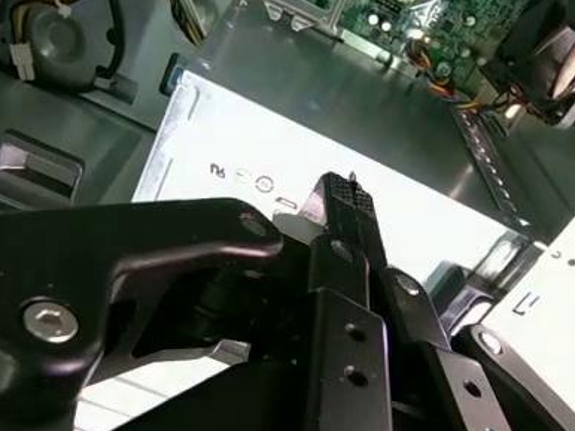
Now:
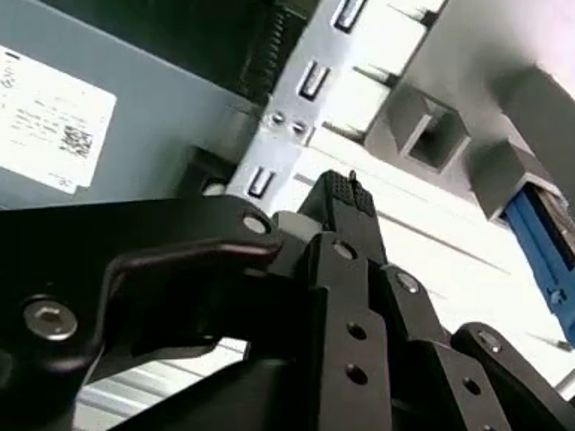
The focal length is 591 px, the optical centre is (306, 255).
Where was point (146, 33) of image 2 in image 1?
[421, 168]
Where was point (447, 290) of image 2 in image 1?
[566, 346]
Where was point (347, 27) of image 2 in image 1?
out of view
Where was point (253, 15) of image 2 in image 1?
[452, 121]
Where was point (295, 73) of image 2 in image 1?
out of view
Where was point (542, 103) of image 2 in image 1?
out of view
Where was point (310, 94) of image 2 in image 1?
out of view
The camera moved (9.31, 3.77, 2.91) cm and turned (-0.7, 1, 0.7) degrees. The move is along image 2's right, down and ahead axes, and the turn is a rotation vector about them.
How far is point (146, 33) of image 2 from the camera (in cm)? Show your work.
In image 1: (421, 168)
Lens distortion: small
Without the rotation = (421, 168) rotated by (0.7, -1, -0.7) degrees = (409, 160)
Shift in x = 409 − 146 = 263 px
Pixels from centre = 409 − 306 = 103 px
Depth = (focal length × move right − pixels from centre × move ahead) / shift = (591 × 9.31 − 103 × 2.91) / 263 = (5502.21 − 299.73) / 263 = 5202.48 / 263 = 19.8 cm
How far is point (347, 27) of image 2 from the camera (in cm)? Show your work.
In image 1: out of view, so can't triangulate
Depth by eye ≈ 16.4 cm
